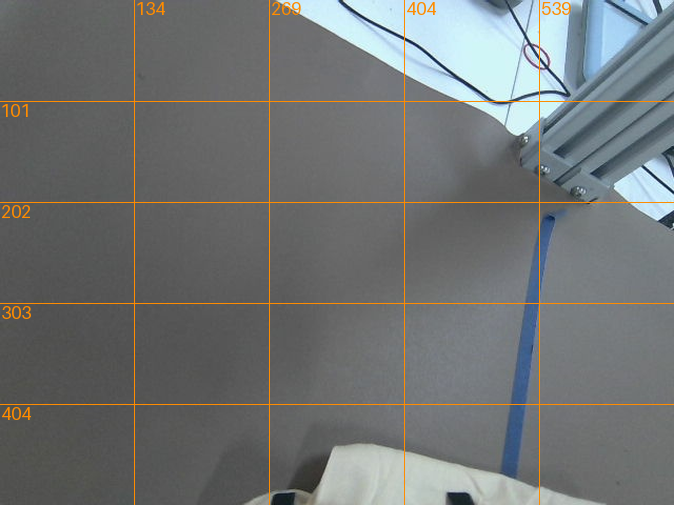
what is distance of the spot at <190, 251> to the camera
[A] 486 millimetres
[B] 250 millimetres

B

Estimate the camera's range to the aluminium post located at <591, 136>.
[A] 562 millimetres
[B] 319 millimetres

B

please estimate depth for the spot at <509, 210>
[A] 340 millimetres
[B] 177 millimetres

A

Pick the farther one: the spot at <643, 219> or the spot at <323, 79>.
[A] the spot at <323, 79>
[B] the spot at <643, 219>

B

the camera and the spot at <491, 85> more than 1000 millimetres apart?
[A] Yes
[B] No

B

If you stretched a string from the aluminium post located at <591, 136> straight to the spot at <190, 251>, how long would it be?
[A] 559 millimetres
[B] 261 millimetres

B

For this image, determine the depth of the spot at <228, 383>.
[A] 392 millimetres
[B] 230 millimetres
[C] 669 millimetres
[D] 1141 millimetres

B

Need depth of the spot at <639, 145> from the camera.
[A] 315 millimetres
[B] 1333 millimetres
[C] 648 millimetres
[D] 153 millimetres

A

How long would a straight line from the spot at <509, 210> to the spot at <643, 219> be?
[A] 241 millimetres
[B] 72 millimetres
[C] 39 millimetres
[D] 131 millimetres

D

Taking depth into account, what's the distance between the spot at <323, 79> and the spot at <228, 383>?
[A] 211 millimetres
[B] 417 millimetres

A

